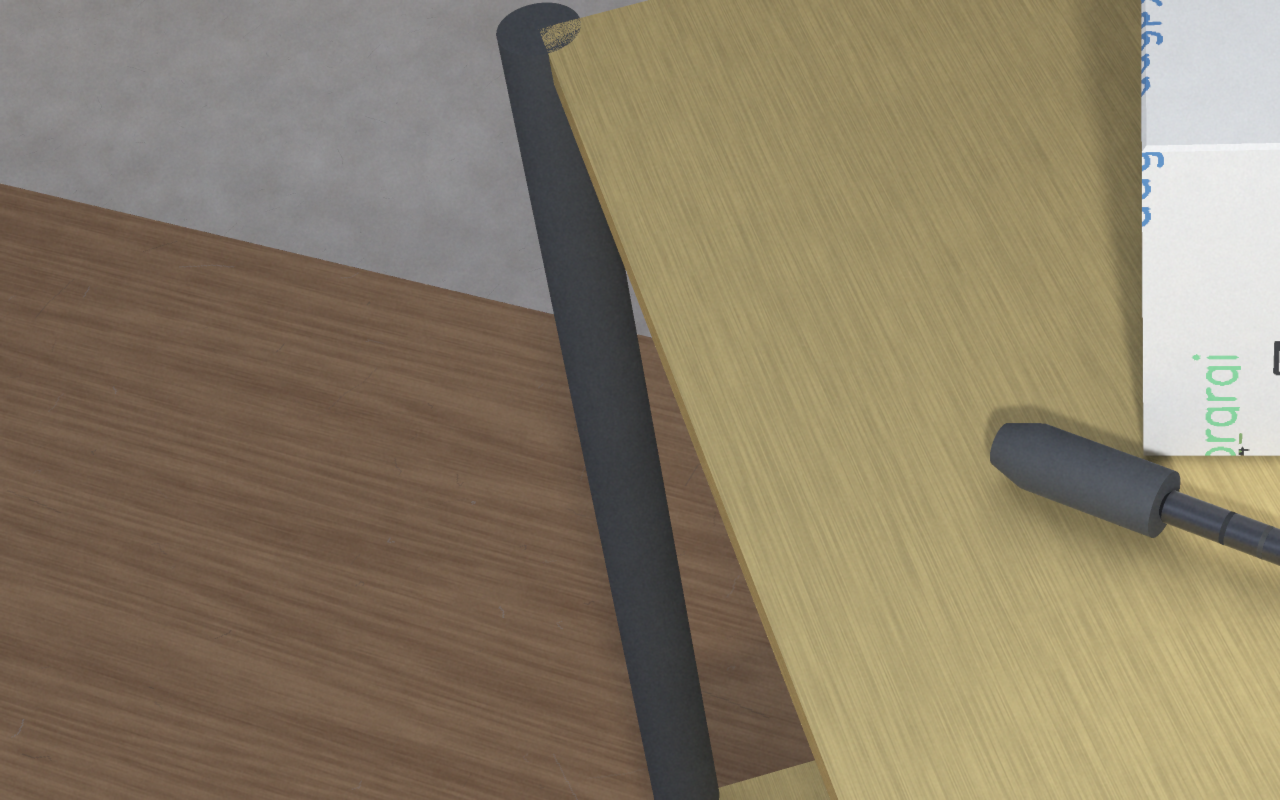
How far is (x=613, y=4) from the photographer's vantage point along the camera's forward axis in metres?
2.858

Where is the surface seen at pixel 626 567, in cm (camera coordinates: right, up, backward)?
(-0.4, -4.6, -78.1)

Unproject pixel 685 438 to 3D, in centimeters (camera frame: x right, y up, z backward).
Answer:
(2.3, -1.9, -141.2)

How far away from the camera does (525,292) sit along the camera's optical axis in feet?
8.420

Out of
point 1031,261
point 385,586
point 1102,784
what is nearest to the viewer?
point 1102,784

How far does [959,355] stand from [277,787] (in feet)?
2.556

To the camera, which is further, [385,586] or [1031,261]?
[385,586]

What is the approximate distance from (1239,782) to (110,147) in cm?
241.8

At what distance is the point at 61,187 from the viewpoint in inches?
108.79

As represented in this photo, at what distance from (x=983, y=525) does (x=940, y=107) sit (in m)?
0.125

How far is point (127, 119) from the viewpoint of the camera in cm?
282.7

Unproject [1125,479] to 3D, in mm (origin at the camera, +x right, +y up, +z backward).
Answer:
(90, -15, -520)

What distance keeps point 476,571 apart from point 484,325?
6.87 inches

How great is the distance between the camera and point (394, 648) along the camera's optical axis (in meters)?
1.338

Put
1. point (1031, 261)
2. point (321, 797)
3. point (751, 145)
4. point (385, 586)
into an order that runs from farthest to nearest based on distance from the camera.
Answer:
point (385, 586) > point (321, 797) > point (751, 145) > point (1031, 261)

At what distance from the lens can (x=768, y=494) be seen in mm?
547

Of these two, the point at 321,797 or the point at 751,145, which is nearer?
the point at 751,145

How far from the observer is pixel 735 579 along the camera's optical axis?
4.401ft

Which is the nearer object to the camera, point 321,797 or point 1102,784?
point 1102,784

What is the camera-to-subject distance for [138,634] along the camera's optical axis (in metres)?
1.366

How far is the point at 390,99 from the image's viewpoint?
2.795 m

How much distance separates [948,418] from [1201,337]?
5.9 cm
